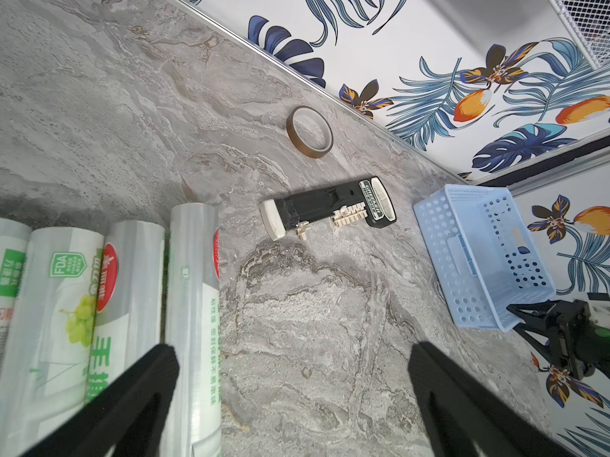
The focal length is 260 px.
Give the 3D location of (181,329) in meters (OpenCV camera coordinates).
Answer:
(-0.108, 0.081, 0.221)

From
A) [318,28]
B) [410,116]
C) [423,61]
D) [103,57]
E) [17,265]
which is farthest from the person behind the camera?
[410,116]

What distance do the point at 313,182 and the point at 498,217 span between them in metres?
0.586

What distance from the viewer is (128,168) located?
27.1 centimetres

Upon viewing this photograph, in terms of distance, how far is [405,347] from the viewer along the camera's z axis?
42.0 cm

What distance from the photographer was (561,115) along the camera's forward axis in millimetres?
592

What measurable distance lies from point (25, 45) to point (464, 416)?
446mm

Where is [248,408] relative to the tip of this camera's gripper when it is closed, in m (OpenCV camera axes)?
(-0.056, 0.128, 0.174)

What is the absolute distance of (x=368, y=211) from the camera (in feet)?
1.501

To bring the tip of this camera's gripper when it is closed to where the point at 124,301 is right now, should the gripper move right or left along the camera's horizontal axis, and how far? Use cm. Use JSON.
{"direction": "left", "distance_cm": 14.3}

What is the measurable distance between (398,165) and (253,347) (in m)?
0.481

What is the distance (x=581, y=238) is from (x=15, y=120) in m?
1.073

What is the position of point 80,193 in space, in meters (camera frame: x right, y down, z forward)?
(-0.221, -0.032, 0.241)

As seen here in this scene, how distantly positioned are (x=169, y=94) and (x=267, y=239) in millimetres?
222

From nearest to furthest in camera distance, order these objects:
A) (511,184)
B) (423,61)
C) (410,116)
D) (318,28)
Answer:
(318,28), (423,61), (410,116), (511,184)

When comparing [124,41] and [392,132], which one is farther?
[392,132]

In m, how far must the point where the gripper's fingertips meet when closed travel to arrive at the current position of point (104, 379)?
0.179

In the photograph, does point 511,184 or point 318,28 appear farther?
point 511,184

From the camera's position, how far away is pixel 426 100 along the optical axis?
56.6 centimetres

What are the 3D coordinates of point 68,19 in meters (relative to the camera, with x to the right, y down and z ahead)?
(-0.283, -0.233, 0.280)

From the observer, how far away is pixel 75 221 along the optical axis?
0.764 ft

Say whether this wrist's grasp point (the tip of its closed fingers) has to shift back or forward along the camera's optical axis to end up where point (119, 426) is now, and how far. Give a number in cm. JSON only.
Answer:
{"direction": "back", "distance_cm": 3.4}

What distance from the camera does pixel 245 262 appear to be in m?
0.315

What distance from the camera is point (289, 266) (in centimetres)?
34.7

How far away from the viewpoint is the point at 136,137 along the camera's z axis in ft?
0.934

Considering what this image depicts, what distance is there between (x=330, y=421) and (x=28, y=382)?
0.939 ft

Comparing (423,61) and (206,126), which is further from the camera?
(423,61)
